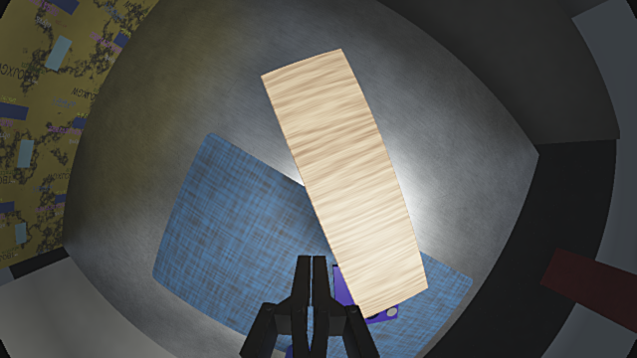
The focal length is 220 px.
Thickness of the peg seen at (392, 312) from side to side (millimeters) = 19 mm
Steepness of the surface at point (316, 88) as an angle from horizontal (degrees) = 0°
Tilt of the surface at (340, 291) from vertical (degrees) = 90°
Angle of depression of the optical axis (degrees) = 86°
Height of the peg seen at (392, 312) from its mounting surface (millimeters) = 6 mm
